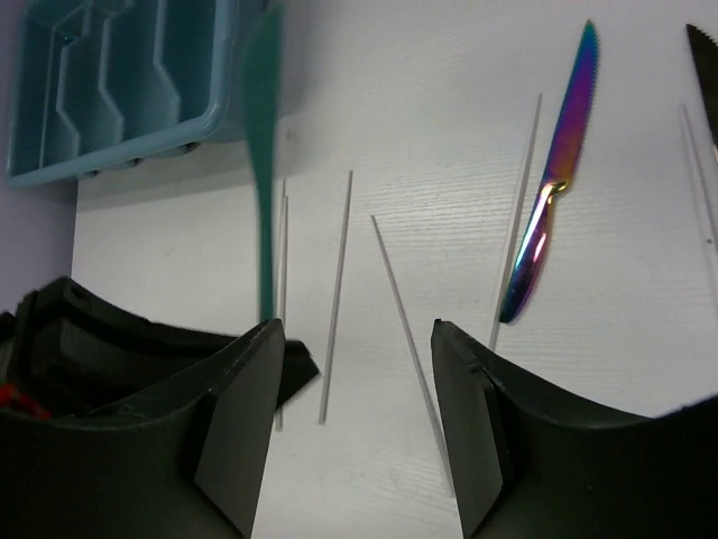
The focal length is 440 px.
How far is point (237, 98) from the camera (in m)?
0.412
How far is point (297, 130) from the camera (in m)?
0.450
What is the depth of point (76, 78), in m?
0.619
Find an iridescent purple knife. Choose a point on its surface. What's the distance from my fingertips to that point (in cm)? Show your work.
Where the fingertips would meet: pixel (355, 329), depth: about 14.9 cm
Iridescent purple knife: pixel (572, 124), depth: about 29.9 cm
Ahead = object depth - fingertip depth = 29.9 - 14.9 = 15.0 cm
Right of the fingertips: about 14.8 cm
Down from the fingertips: about -11.9 cm
Total distance = sqrt(ahead^2 + right^2 + down^2) = sqrt(15.0^2 + 14.8^2 + (-11.9)^2) = 24.2 cm
